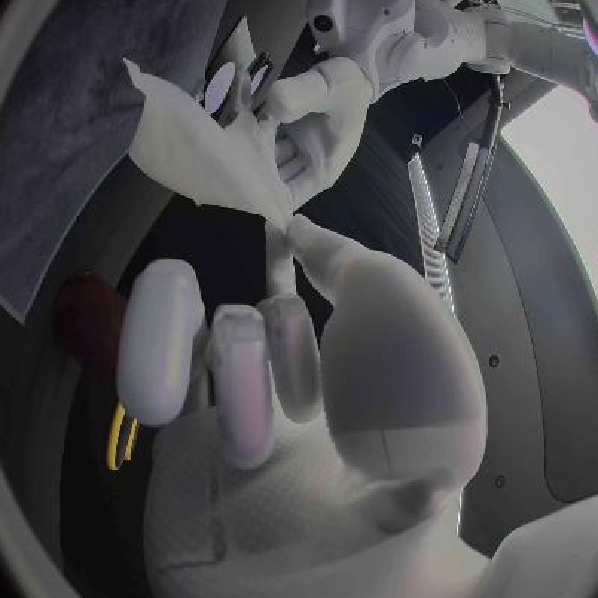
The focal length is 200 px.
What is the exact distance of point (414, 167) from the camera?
2.125 meters

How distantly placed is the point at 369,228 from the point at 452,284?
0.843 meters

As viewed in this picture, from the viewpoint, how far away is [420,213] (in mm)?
1869

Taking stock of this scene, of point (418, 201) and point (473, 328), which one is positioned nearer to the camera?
point (473, 328)

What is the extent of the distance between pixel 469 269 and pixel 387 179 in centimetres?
106.7

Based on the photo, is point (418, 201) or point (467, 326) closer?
point (467, 326)

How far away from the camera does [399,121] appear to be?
6.445 feet

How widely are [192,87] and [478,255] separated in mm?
1888

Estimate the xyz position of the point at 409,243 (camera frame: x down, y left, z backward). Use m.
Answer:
(-0.410, -1.018, -1.623)

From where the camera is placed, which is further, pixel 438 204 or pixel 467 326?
pixel 438 204

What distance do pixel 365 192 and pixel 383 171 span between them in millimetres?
547

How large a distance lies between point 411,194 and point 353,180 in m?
1.098

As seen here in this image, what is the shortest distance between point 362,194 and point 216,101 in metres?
1.373

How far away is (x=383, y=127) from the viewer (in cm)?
206.7

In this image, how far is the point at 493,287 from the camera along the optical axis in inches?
40.35

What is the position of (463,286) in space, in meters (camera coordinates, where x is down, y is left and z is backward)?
(-0.069, -1.325, -1.267)

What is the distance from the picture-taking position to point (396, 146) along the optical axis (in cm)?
219.0

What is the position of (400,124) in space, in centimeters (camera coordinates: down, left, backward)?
(-183.4, -130.0, -198.3)

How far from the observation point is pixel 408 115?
188.0 cm

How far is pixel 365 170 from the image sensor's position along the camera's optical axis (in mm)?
1554

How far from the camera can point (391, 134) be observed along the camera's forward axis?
209.8 cm
